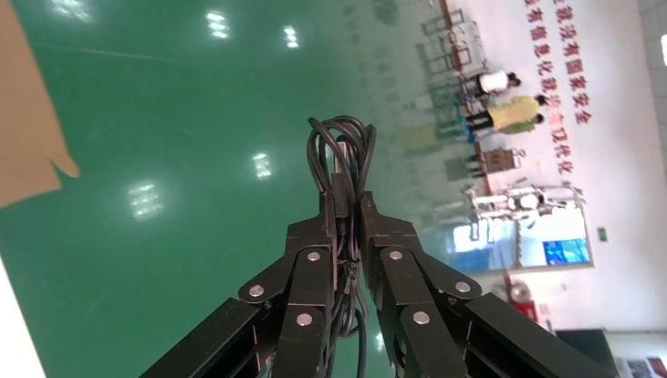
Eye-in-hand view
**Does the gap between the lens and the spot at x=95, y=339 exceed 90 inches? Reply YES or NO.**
NO

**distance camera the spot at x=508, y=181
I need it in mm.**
about 7413 millimetres

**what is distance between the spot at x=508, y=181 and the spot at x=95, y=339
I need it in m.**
about 7.501 metres

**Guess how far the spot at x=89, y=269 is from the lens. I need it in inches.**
about 39.7 inches

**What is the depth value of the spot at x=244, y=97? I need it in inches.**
about 68.7 inches

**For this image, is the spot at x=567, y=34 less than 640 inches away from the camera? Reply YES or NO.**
YES

